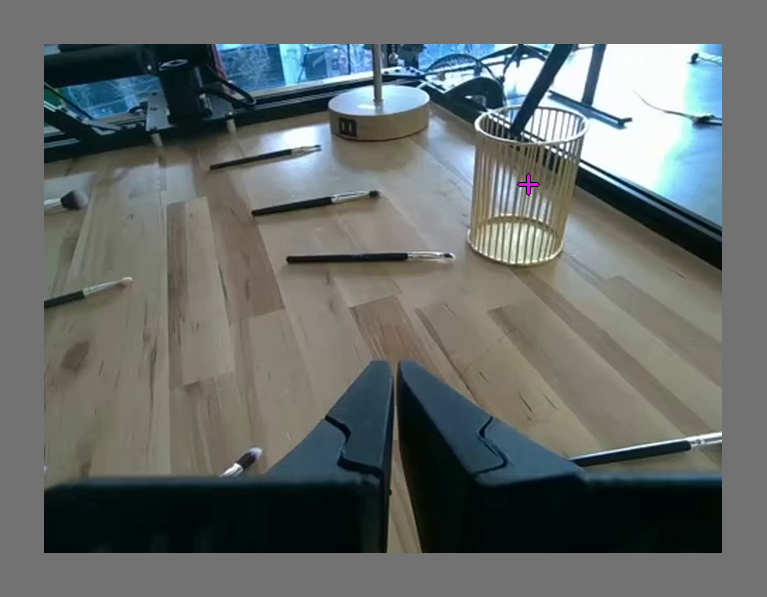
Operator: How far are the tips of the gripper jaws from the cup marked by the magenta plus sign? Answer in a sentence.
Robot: From the end effector fingertips to the cup marked by the magenta plus sign it is 27.9 cm.
